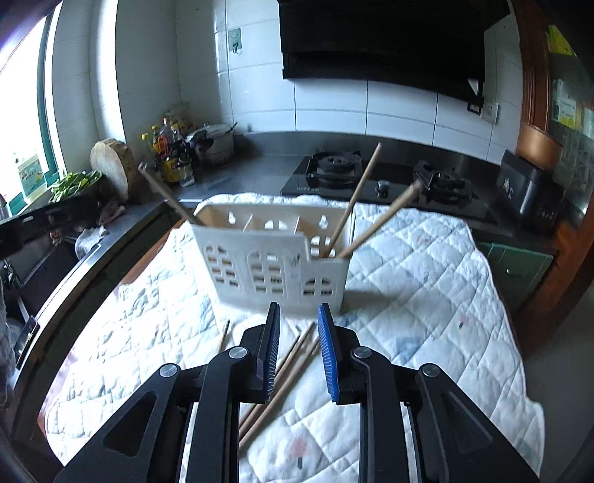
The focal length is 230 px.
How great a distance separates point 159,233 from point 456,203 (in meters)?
1.069

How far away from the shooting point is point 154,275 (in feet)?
1.299

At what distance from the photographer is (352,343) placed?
0.294 feet

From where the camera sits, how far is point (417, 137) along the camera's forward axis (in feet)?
2.791

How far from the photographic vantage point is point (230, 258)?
0.265 meters

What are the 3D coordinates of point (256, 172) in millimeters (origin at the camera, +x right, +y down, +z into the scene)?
(-157, -316, 857)

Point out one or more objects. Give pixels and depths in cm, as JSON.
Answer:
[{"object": "white caddy", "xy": [274, 268], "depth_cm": 26.3}]

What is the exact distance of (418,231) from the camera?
1.529ft

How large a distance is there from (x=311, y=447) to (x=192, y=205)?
75.1 centimetres

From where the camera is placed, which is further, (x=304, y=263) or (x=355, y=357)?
(x=304, y=263)

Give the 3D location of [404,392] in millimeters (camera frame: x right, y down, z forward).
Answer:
(38, 48, 62)

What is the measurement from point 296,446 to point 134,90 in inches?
50.27

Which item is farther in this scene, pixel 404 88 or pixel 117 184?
pixel 404 88

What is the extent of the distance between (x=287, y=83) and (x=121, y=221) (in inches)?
35.70

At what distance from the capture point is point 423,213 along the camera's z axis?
532 mm

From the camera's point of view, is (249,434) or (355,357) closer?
(355,357)

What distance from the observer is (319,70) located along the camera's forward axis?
28.43 inches

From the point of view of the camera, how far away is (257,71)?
32.08 inches
